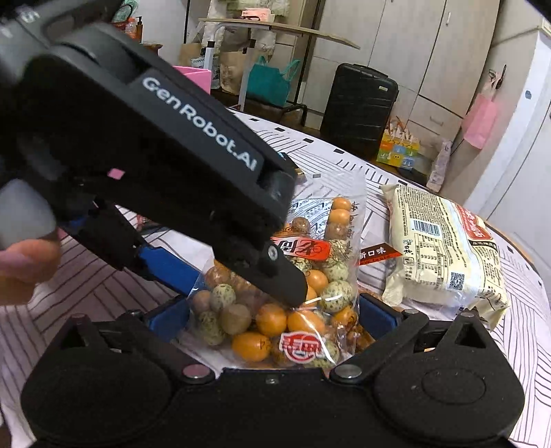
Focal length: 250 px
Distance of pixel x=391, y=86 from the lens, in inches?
About 43 inches from the camera.
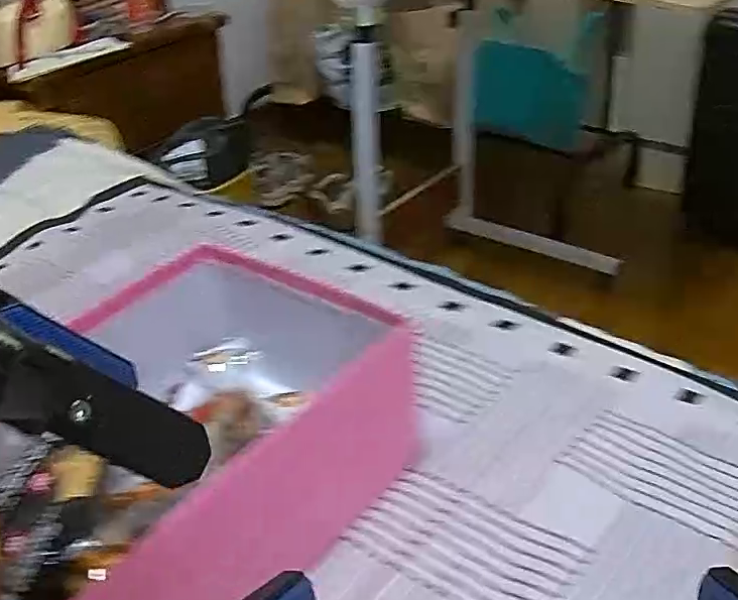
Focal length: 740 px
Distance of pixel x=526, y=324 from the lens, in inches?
About 25 inches from the camera.
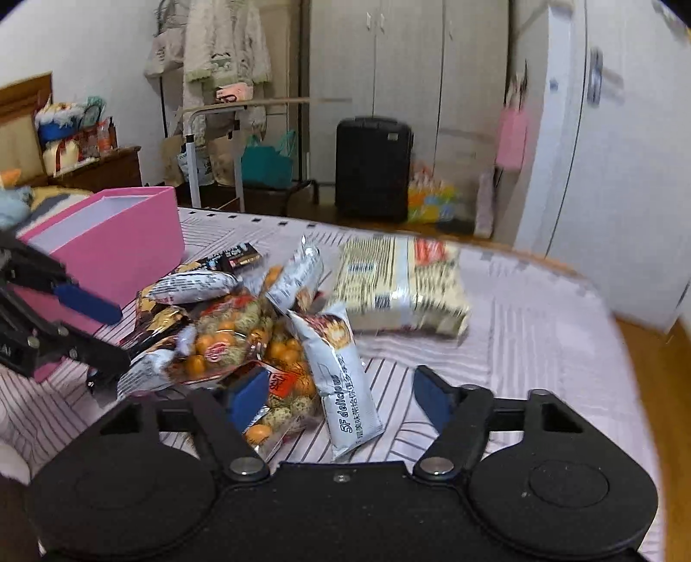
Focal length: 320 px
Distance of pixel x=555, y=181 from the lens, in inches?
About 36 inches from the camera.
